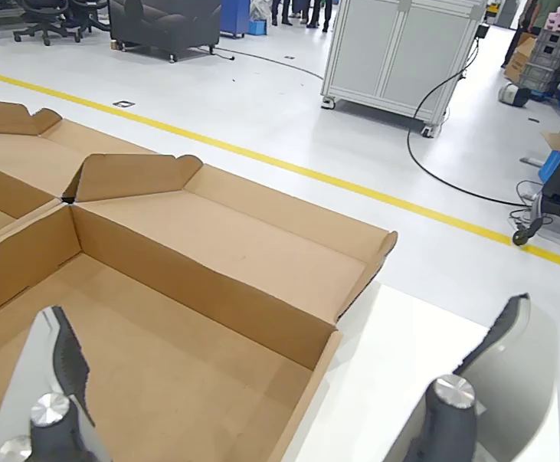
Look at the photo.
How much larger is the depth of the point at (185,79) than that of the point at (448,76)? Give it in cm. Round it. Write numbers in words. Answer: Fifty-eight centimetres
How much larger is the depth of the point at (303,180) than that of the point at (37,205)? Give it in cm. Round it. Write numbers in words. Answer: One hundred fifty-seven centimetres
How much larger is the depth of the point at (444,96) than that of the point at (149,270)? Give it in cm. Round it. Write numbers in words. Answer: Two hundred thirty centimetres
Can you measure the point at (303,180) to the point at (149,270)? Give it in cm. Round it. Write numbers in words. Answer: One hundred sixty-five centimetres
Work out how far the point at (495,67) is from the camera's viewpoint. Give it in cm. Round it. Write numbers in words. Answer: Five hundred five centimetres
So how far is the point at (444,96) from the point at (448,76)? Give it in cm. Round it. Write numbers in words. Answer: Thirteen centimetres
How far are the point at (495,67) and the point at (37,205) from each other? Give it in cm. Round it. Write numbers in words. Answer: Five hundred ninety-six centimetres
